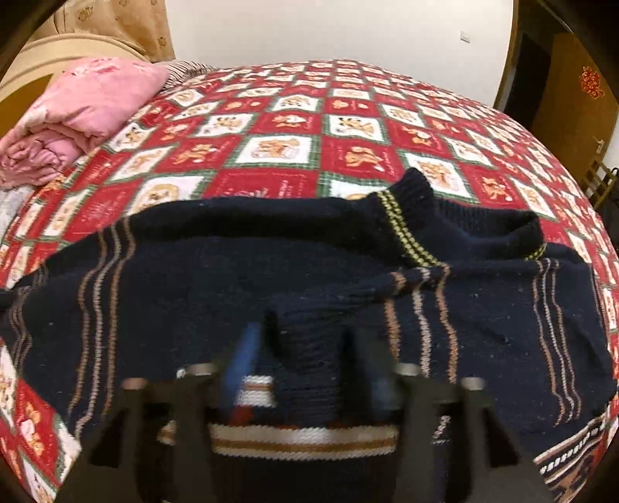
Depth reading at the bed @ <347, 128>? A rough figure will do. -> about 283 mm
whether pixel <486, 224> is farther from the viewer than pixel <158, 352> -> yes
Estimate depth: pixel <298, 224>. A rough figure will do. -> about 142 mm
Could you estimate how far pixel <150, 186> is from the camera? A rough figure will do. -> about 201 mm
